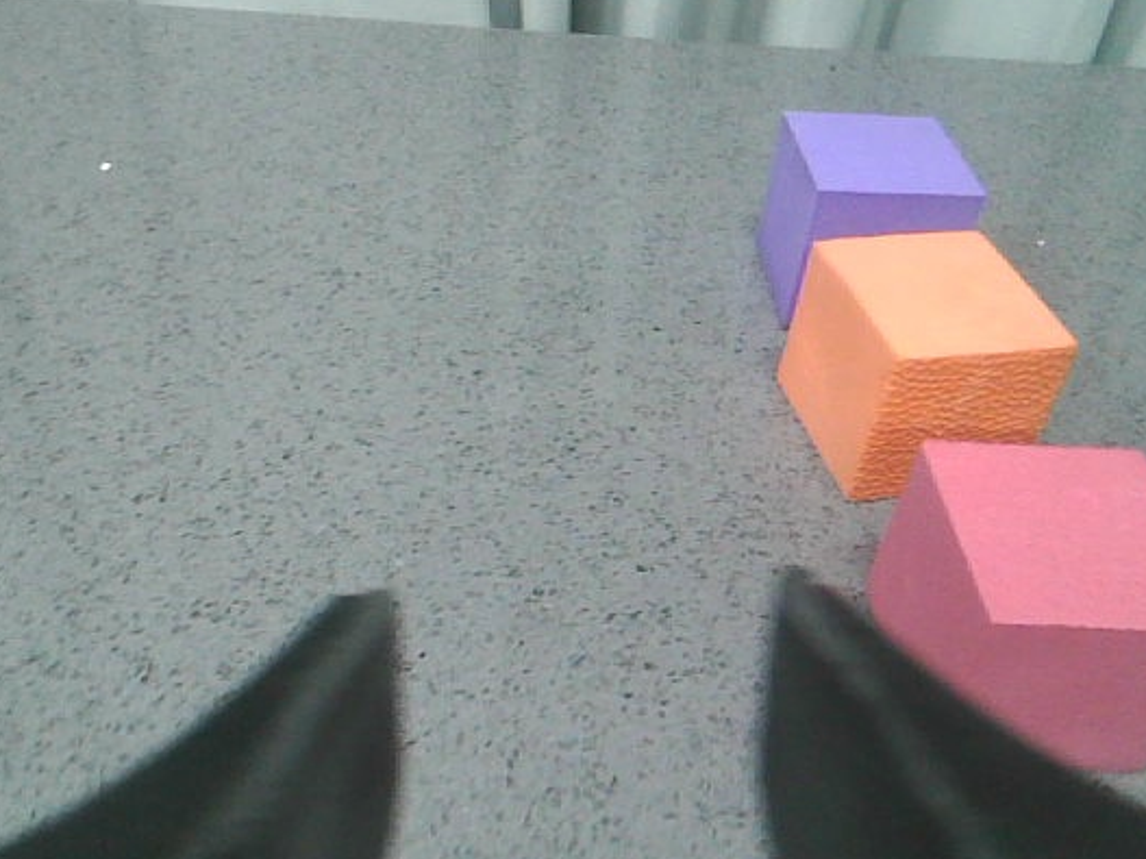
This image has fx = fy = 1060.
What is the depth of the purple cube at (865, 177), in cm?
39.8
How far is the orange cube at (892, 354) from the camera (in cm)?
33.9
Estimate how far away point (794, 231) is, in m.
0.399
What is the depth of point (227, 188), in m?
0.456
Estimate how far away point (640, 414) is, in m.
0.365
